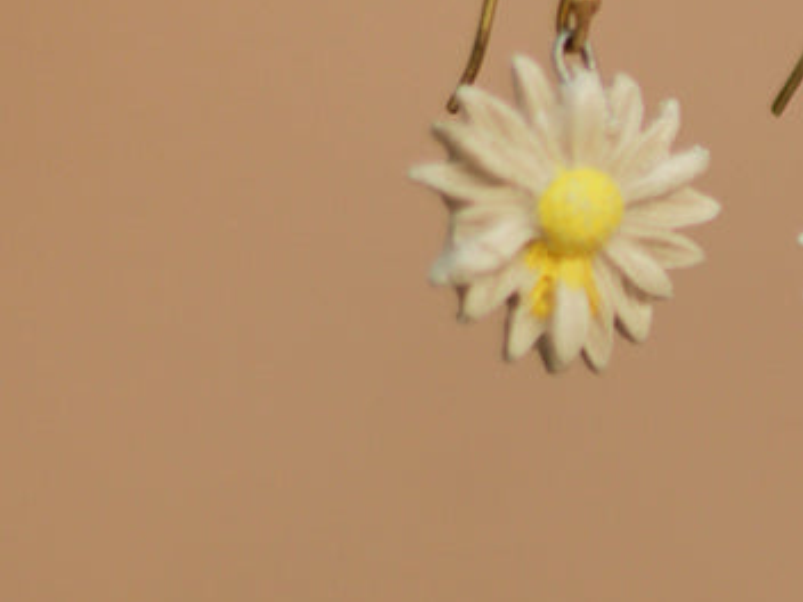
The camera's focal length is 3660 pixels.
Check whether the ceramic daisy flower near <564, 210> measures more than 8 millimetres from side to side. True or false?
true
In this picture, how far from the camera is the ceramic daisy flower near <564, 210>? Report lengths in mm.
211
